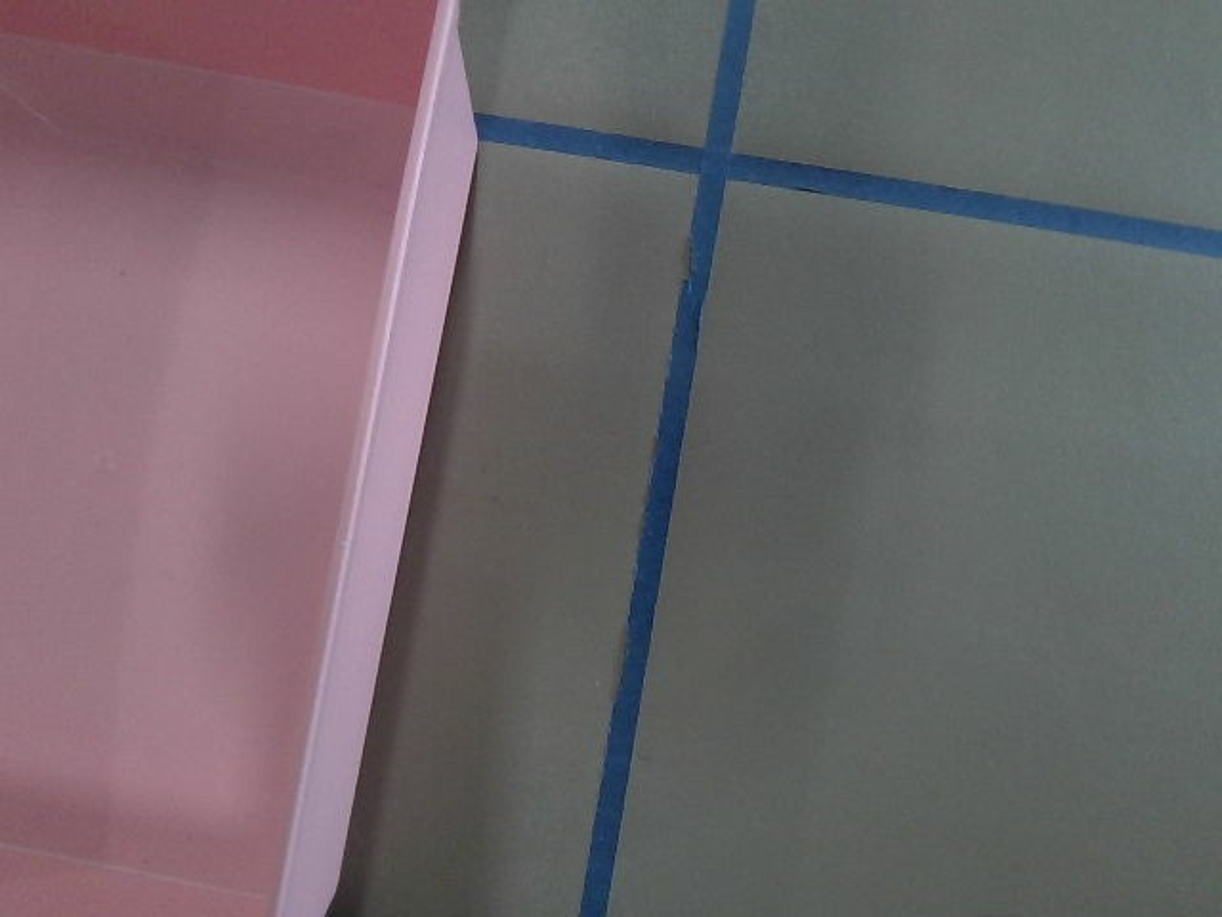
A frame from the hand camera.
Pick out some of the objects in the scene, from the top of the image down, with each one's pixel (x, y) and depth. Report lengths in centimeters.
- blue tape: [491, 128], 33.4 cm
- blue tape: [842, 184], 33.4 cm
- pink plastic bin: [230, 230], 33.2 cm
- blue tape: [606, 826], 33.3 cm

